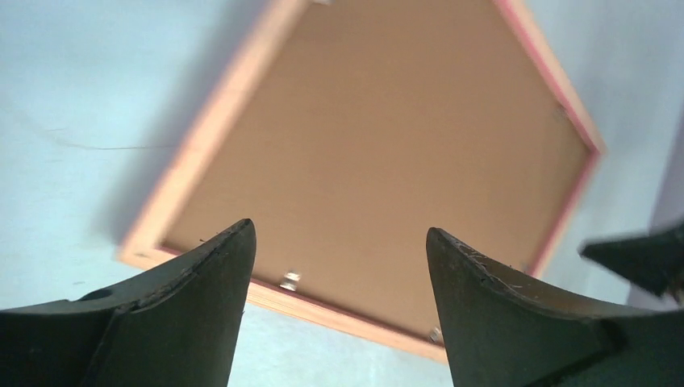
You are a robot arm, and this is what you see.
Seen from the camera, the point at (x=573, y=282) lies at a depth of five hundred thirty-three millimetres.
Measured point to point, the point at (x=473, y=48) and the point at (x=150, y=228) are three hundred two millimetres apart.
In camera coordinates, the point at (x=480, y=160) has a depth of three hundred fifty-four millimetres.
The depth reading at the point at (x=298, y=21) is two hundred thirty-three millimetres.
